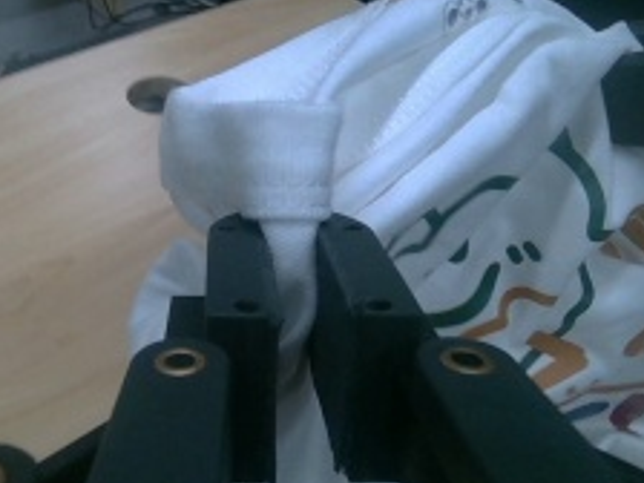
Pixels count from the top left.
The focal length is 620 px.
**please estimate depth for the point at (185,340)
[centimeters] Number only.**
7.3

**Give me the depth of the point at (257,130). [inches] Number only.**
3.9

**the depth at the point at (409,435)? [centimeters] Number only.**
8.0

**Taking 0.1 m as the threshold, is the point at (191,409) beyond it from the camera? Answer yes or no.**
No.

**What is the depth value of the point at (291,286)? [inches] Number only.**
3.8

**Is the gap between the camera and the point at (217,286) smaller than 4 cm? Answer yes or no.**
No.

